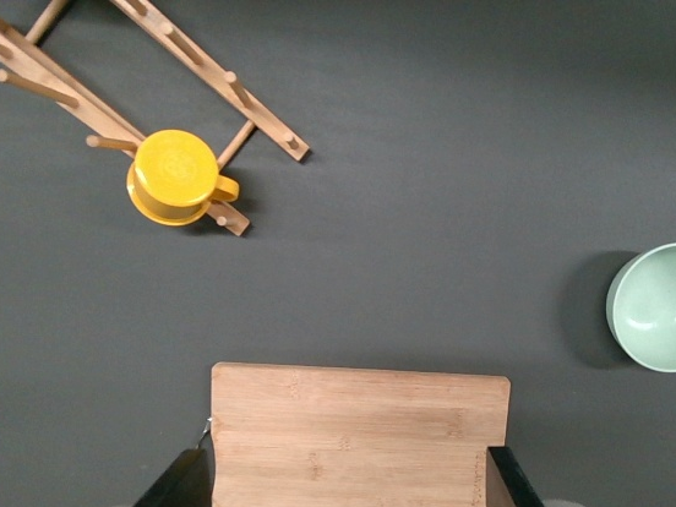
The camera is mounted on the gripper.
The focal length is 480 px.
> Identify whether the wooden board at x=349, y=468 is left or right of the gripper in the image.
left
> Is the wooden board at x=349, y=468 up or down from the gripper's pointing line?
down
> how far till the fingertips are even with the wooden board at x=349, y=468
~35.9 cm
